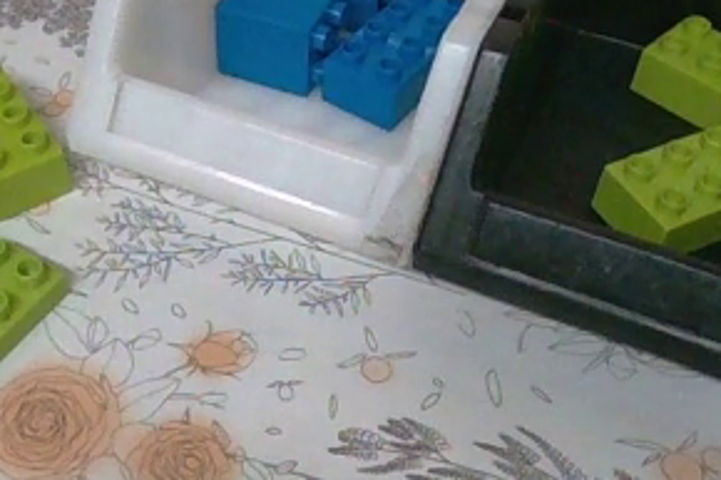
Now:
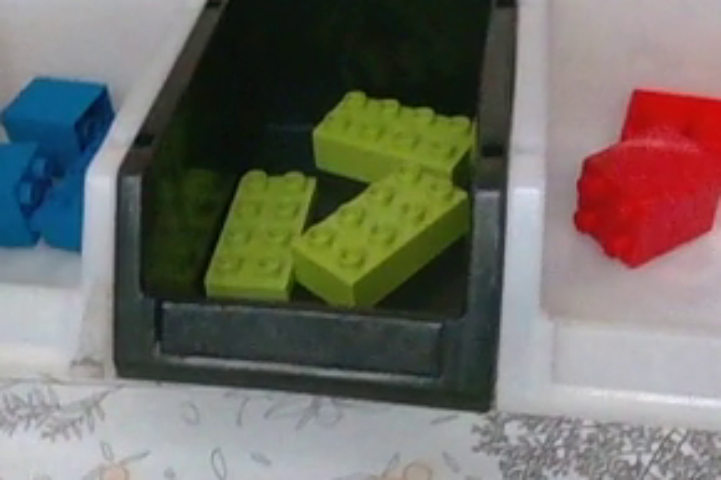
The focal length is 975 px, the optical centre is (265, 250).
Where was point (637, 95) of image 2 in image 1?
out of view
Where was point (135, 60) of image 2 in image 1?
out of view
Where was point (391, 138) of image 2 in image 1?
out of view
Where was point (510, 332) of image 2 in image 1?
out of view
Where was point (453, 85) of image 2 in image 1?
out of view
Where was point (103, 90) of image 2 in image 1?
out of view
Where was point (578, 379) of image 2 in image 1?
out of view
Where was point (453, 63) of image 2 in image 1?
out of view
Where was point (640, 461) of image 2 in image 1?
out of view
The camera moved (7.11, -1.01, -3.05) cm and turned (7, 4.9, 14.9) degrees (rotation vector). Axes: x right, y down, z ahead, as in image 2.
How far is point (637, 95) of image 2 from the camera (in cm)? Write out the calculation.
Same point in image 1: out of view, so can't triangulate
Depth ≈ 38.8 cm
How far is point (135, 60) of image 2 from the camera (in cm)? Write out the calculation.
Same point in image 1: out of view, so can't triangulate
Depth ≈ 43.3 cm
